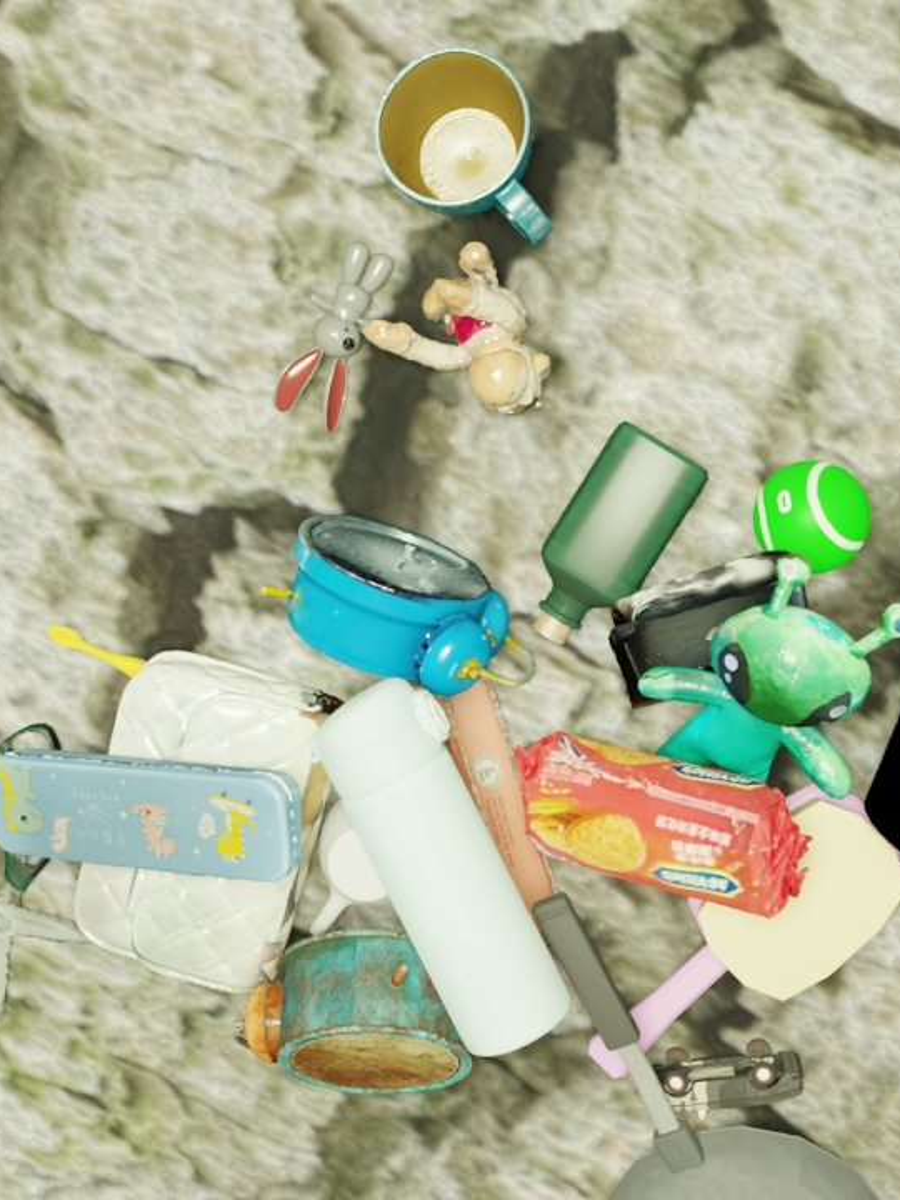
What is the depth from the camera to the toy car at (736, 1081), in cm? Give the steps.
Edges: (660, 1084), (802, 1068)
Physical size across the line of sight ≈ 8.6 cm
Apparent size = √((802 − 660)² + (1084 − 1068)²) = 143 px
Focal length ≈ 1530 px
Depth = focal length × physical size ÷ apparent size = 1530 × 8.6 ÷ 143 = 92.0 cm
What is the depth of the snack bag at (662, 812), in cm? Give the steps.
Edges: (516, 764), (809, 841)
Physical size across the line of sight ≈ 17.3 cm
Apparent size = √((809 − 516)² + (841 − 764)²) = 303 px
Depth = focal length × physical size ÷ apparent size = 1530 × 17.3 ÷ 303 = 87.4 cm
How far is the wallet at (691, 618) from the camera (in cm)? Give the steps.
Edges: (608, 638), (776, 580)
Physical size across the line of sight ≈ 10.2 cm
Apparent size = √((776 − 608)² + (638 − 580)²) = 178 px
Depth = focal length × physical size ÷ apparent size = 1530 × 10.2 ÷ 178 = 87.7 cm
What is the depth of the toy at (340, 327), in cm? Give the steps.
Edges: (388, 256), (327, 430)
Physical size across the line of sight ≈ 11.1 cm
Apparent size = √((388 − 327)² + (430 − 256)²) = 184 px
Depth = focal length × physical size ÷ apparent size = 1530 × 11.1 ÷ 184 = 92.3 cm
